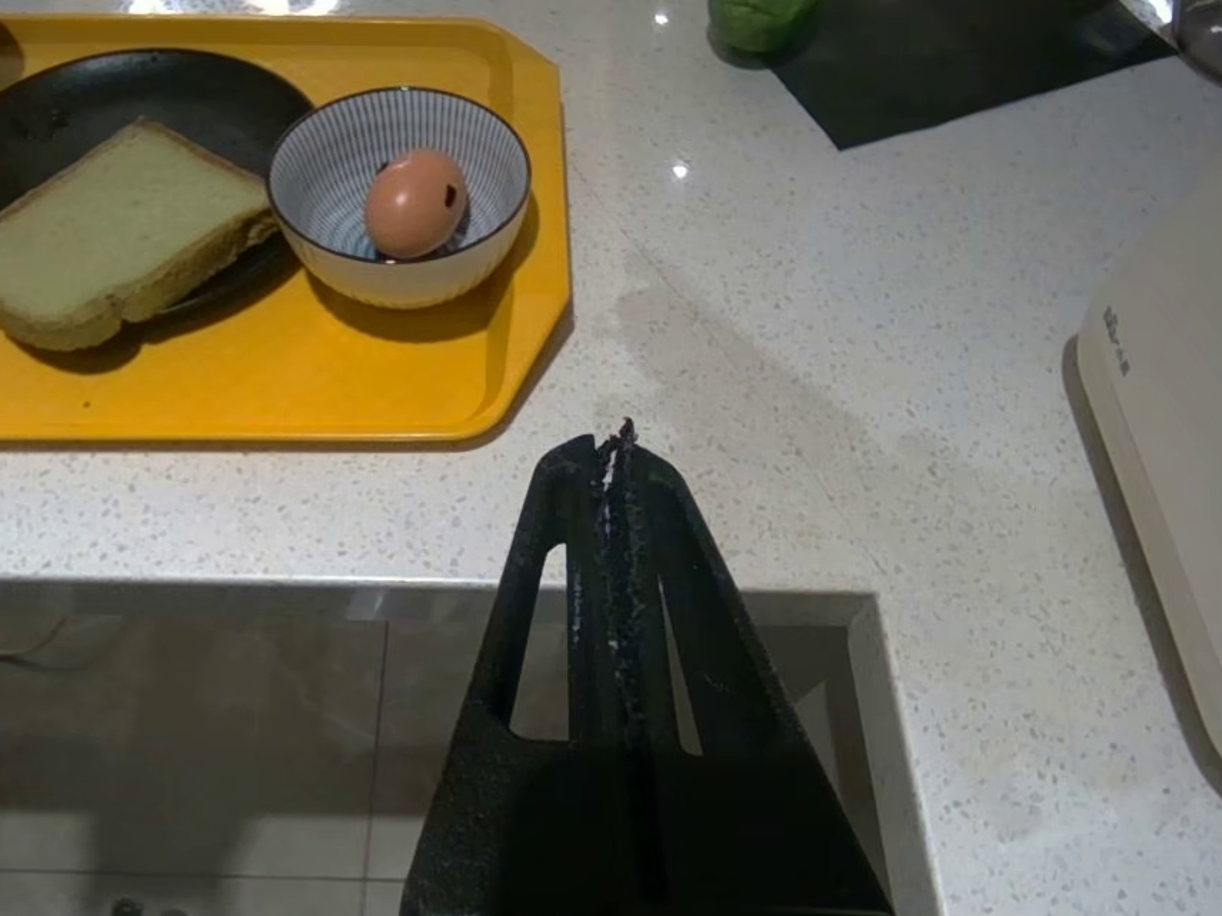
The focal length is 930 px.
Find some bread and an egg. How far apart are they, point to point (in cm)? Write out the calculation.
Bread: at (139, 223), depth: about 42.9 cm
Egg: at (418, 190), depth: about 41.3 cm
Gap across the image: about 13.2 cm
Depth gap = 42.9 - 41.3 = 1.6 cm
Straight-line distance = sqrt(gap across the image^2 + depth gap^2) = sqrt(13.2^2 + 1.6^2) = 13.3 cm
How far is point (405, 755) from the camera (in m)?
1.20
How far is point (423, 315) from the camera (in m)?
0.43
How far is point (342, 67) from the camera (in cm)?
52.2
